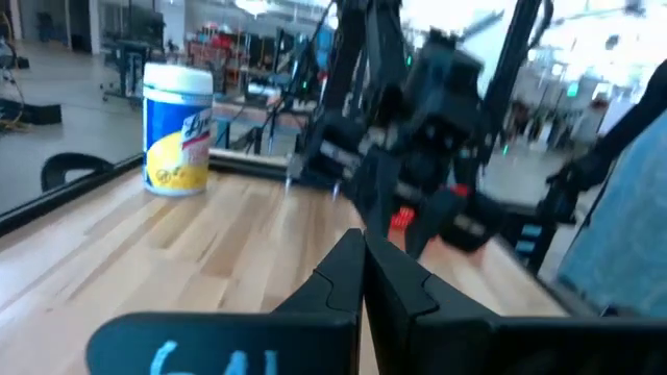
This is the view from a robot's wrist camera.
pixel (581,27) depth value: 156.9 inches
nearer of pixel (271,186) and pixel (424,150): pixel (424,150)
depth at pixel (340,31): 22.7 inches
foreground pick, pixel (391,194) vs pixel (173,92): pixel (391,194)
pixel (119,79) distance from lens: 187.1 inches
